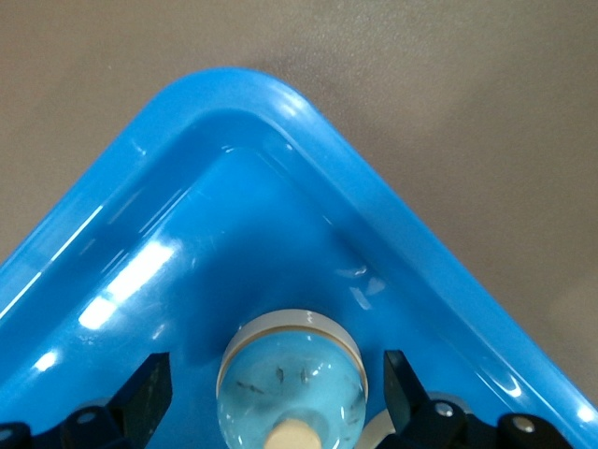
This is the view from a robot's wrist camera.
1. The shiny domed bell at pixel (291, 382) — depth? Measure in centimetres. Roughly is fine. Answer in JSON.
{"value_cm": 13}
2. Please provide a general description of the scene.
A glossy blue tray with raised edges rests on a plain brownish surface, with one rounded corner pointing toward the top of the view. Near the bottom is a shiny, pale blue domed object with a beige rim and a beige knob, flanked by black gripper fingers. Bright reflections of light appear on the tray.
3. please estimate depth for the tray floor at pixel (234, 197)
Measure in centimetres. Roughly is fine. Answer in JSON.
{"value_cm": 15}
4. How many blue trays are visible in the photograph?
There is one blue tray visible.
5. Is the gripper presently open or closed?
It is open.
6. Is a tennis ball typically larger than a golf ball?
Yes, a tennis ball is typically larger than a golf ball.
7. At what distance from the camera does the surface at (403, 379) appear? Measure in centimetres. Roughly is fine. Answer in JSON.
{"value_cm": 12}
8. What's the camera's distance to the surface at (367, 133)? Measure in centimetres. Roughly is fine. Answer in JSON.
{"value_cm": 15}
